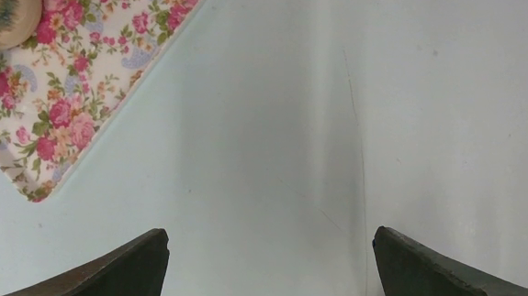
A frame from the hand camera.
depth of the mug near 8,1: 31.0 centimetres
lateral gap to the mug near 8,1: left by 22.9 centimetres
